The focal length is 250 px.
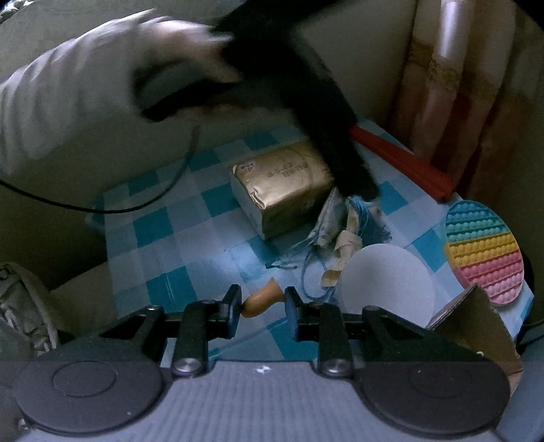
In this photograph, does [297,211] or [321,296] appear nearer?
[321,296]

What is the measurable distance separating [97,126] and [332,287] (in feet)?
1.326

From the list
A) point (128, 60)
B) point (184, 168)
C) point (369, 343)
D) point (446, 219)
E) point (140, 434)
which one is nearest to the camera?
point (140, 434)

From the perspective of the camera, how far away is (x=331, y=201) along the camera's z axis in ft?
0.955

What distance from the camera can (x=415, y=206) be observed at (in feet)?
1.132

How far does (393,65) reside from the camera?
45.0 cm

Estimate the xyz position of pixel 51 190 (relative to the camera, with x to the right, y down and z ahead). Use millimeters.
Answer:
(-374, -75, 323)

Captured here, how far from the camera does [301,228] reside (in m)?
0.323

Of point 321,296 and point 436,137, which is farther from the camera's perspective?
point 436,137

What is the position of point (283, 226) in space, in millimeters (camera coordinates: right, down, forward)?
(23, -8, 306)

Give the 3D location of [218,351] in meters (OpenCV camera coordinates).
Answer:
(-0.047, 0.119, 0.234)

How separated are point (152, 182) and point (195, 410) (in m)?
0.403

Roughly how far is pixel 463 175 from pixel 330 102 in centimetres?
67.5

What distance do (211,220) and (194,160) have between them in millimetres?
143

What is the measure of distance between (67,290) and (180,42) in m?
0.472

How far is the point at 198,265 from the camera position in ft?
0.968

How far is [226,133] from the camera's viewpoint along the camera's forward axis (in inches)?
17.00

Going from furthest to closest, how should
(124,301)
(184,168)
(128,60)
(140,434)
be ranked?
(184,168) > (124,301) > (128,60) > (140,434)

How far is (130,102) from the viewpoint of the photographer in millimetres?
156

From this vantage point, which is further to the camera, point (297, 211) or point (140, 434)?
point (297, 211)

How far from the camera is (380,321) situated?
0.277 ft

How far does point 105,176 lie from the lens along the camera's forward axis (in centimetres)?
37.1

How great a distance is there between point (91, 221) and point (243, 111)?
1.276ft
